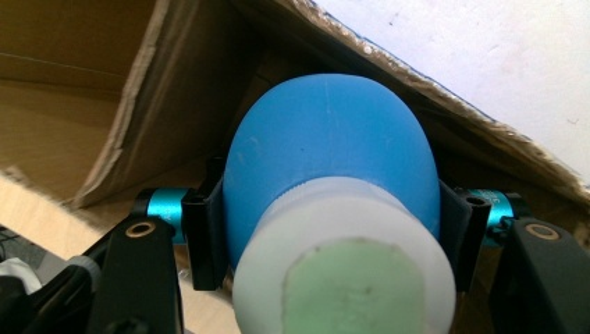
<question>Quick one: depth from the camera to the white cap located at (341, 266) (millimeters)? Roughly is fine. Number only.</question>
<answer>53</answer>
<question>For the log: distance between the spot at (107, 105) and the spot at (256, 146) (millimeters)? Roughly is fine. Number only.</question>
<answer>171</answer>
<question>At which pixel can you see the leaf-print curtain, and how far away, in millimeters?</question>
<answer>No leaf-print curtain in view</answer>
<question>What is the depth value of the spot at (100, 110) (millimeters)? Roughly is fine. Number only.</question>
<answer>191</answer>
